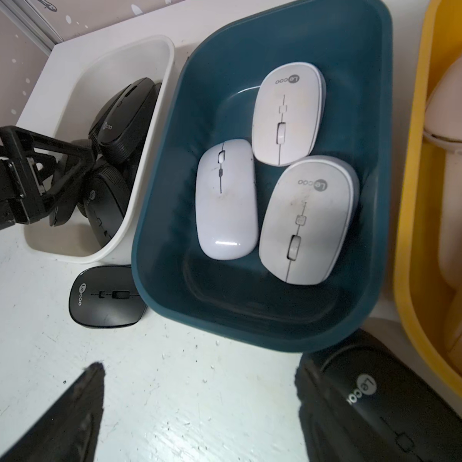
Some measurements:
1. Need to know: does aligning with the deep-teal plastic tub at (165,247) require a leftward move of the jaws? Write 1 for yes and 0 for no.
1
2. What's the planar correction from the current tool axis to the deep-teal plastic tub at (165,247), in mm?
32 left and 27 down
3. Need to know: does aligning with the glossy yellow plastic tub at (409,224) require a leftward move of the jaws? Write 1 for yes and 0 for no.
0
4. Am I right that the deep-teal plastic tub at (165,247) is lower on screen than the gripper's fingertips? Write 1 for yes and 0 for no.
0
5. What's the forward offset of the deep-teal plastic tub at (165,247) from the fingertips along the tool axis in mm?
133
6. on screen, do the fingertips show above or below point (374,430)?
above
